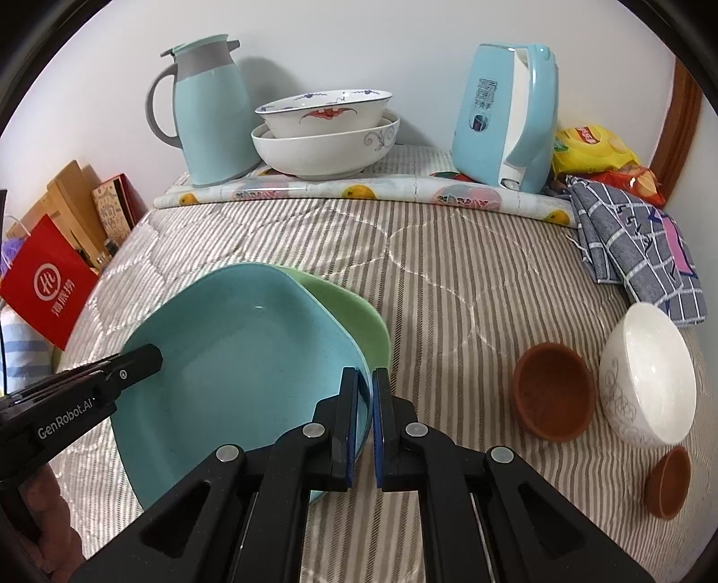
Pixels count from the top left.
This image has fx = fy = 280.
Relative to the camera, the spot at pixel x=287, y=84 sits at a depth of 33 cm.
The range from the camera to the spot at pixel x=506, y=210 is 28 cm.
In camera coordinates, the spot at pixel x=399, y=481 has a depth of 6 cm.
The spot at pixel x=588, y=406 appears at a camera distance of 13 cm.
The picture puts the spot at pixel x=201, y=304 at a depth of 15 cm.
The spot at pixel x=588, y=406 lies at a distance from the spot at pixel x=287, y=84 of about 55 cm.
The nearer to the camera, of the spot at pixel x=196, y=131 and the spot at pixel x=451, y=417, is the spot at pixel x=451, y=417.
